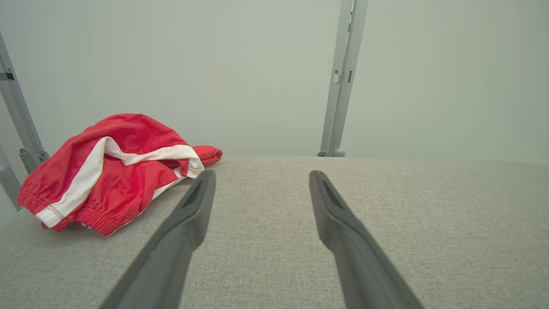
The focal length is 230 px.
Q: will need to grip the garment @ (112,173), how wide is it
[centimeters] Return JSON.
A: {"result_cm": 13}
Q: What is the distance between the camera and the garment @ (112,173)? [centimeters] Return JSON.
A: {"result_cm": 30}
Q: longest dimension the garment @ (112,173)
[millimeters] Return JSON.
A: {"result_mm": 198}
